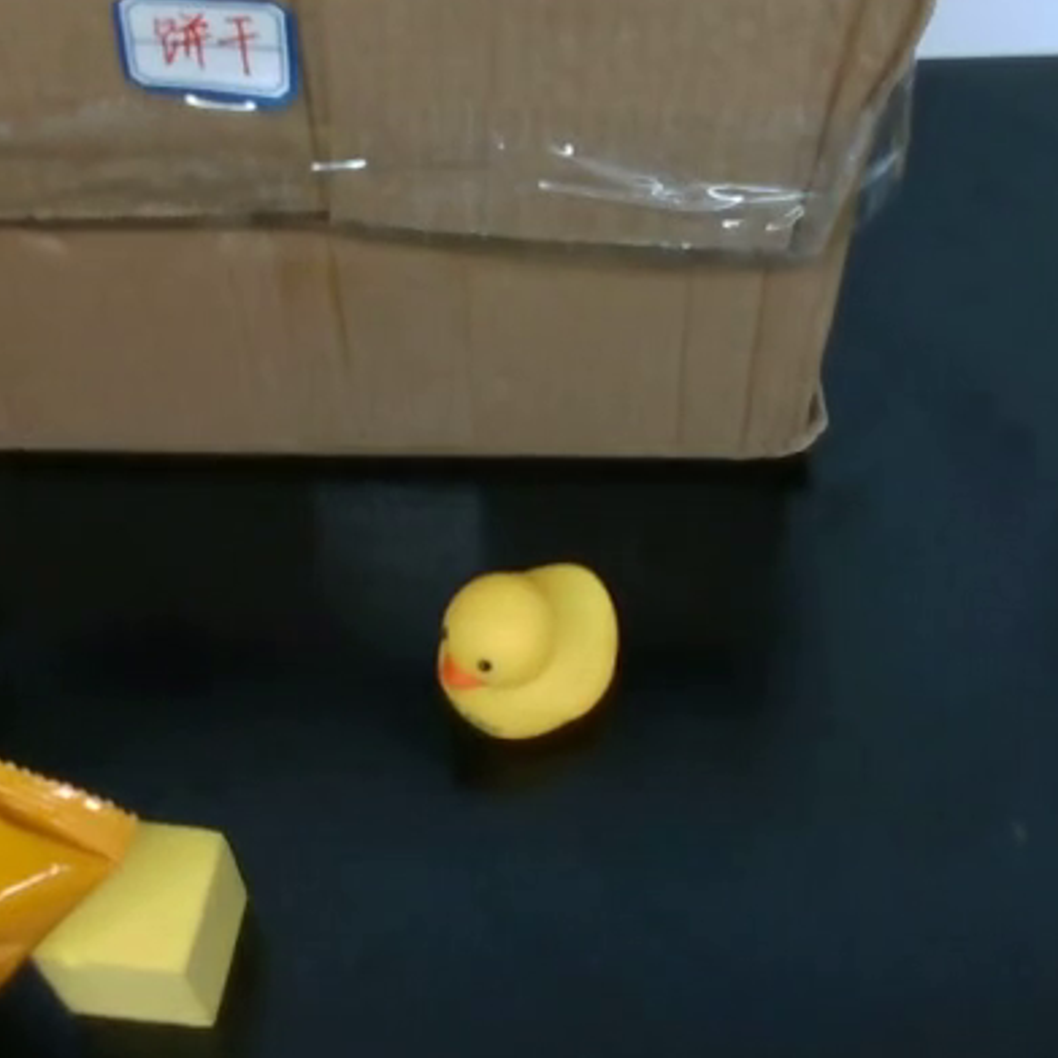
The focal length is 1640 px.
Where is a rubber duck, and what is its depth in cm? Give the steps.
Location: (534, 650)
Edges: (440, 666), (619, 640)
Span in pixels = sqrt((619 - 440)**2 + (666 - 640)**2) = 181 px
Physical span ~ 5.0 cm
Distance = focal length * physical span / span in pixels = 1640 * 5.0 / 181 = 45.3 cm
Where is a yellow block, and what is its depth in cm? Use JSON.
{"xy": [147, 926], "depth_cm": 36.8}
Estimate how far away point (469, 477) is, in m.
0.49
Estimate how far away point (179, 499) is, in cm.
48.7
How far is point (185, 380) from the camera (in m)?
0.47
